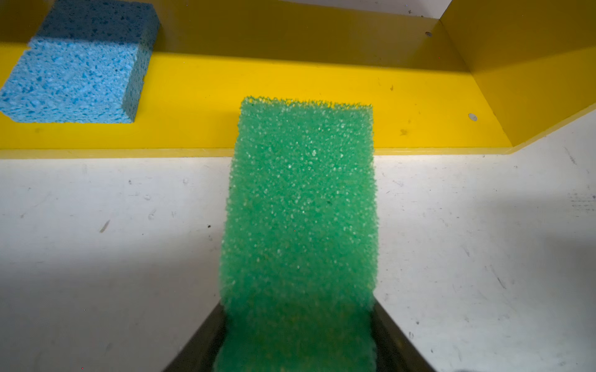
- the bright green sponge seen at 300,209 vs the surface at 383,31 nearer: bright green sponge seen at 300,209
- nearer item, the surface at 212,284 vs the surface at 288,57: surface at 212,284
- depth to the light blue sponge seen at 73,71 (centimetres): 15
- 3D distance between the surface at 383,31 and the bright green sponge seen at 300,209 (centimetres): 27
- real distance the surface at 212,284 to the surface at 483,107 (centimetres): 31
- range to the surface at 345,338 (centimetres): 8
- greater camera distance (the surface at 140,339, the surface at 483,107): surface at 483,107
